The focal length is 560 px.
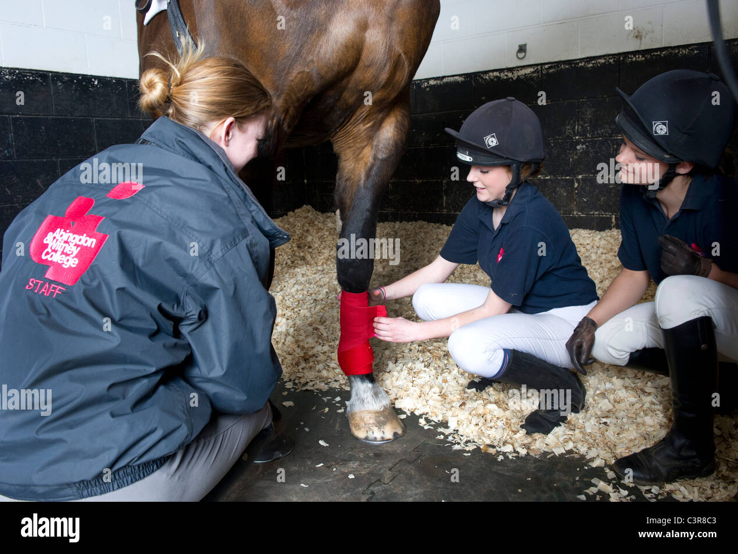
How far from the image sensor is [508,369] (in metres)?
2.03

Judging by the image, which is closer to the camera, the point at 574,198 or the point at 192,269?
the point at 192,269

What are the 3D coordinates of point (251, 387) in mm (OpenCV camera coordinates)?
(-250, 236, 1199)

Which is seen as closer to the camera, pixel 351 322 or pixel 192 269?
pixel 192 269

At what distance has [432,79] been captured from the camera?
482cm

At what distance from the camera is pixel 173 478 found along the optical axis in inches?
43.0

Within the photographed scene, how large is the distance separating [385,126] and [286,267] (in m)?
2.07

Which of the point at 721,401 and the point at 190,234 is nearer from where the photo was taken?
the point at 190,234

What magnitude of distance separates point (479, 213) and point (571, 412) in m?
0.84

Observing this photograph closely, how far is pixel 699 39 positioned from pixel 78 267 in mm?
4140

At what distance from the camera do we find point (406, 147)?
4.98 meters

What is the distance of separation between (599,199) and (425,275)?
2.38 m

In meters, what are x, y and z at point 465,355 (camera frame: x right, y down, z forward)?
(0.35, 0.28, 2.02)

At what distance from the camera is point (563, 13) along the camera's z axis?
4.16 metres

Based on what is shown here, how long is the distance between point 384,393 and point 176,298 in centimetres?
128

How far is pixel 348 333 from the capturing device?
2277 millimetres

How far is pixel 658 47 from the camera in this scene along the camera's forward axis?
382 centimetres

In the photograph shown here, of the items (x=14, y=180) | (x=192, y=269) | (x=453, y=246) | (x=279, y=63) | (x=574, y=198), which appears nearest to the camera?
(x=192, y=269)

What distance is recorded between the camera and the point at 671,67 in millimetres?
3771

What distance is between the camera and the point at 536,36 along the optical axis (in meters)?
4.31

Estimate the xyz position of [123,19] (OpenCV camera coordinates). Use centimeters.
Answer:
(-175, -183, 400)

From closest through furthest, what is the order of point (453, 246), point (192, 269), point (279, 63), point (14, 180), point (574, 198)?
1. point (192, 269)
2. point (279, 63)
3. point (453, 246)
4. point (14, 180)
5. point (574, 198)
